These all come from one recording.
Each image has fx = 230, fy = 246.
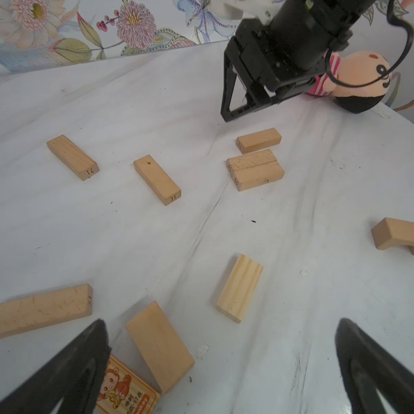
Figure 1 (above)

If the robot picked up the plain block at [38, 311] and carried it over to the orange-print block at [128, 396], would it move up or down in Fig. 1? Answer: Down.
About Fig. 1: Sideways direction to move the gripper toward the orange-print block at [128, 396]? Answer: Left.
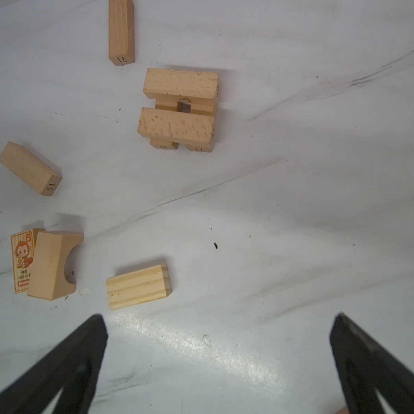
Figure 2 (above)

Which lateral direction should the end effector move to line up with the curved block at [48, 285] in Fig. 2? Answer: Left.
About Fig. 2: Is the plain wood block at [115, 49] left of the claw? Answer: Yes.
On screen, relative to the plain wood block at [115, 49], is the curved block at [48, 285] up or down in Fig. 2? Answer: Down.
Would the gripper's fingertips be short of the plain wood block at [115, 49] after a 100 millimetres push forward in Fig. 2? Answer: Yes.
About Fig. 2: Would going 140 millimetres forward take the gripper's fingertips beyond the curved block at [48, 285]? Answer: Yes.
